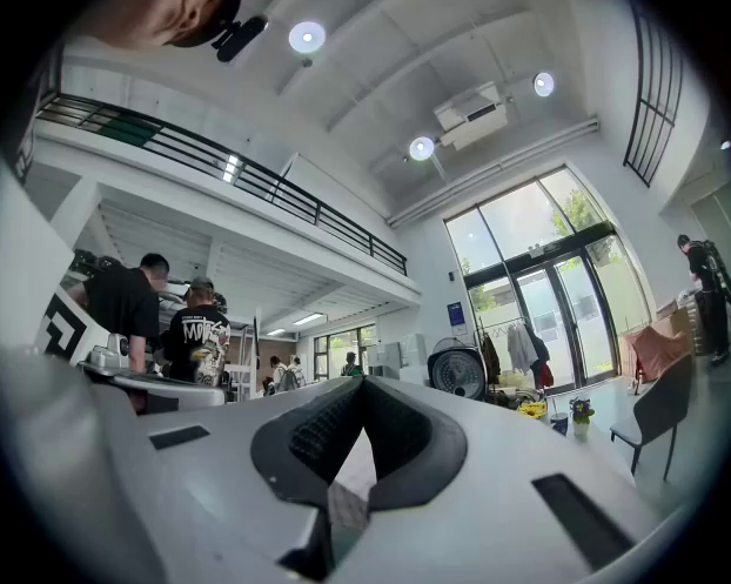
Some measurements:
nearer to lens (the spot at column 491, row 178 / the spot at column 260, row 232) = spot at column 260, row 232
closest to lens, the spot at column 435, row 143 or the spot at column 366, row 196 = spot at column 435, row 143
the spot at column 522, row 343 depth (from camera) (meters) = 2.23
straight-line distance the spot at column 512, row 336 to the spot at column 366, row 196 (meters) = 4.29
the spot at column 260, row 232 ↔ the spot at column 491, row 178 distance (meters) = 4.80
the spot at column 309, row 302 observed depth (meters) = 3.55
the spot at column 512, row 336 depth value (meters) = 2.44
